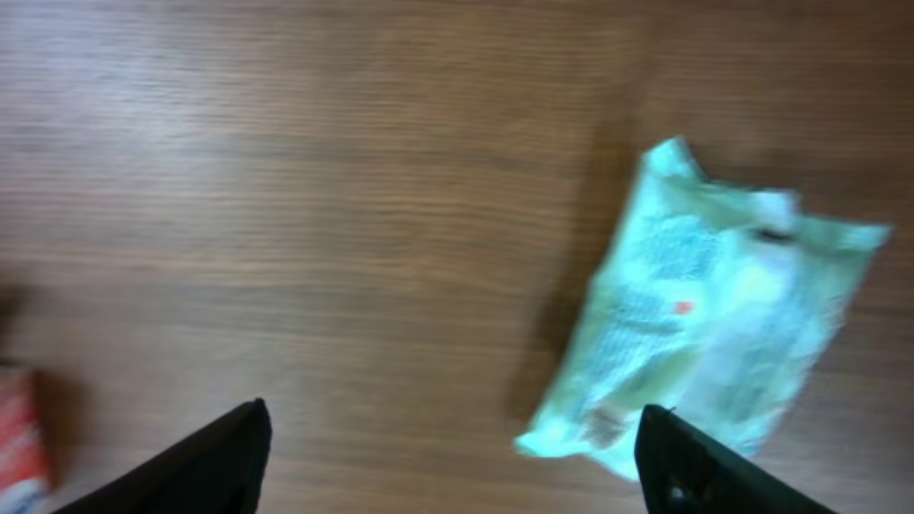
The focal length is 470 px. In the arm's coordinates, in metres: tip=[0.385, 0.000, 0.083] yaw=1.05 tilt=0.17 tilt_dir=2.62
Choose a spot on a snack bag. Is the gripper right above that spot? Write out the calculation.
Snack bag: pixel (724, 280)
Spot straight below the gripper: (454, 282)
Error right in the picture: about 0.091 m
Error up in the picture: about 0.011 m
Picture right, in the arm's axes = (cos(yaw), sin(yaw)) = (cos(1.05), sin(1.05)) = (0.498, 0.867)
Picture up, in the arm's axes = (-sin(yaw), cos(yaw)) = (-0.867, 0.498)
Move = error right * picture right + error up * picture up = 0.091 * (0.498, 0.867) + 0.011 * (-0.867, 0.498) = (0.036, 0.084) m
Target = tip + move = (0.385, 0.000) + (0.036, 0.084) = (0.421, 0.084) m
Length of the move = sqrt(0.036^2 + 0.084^2) = 0.091 m
Lined up (within 0.02 m)? 0.091 >= 0.02, so no
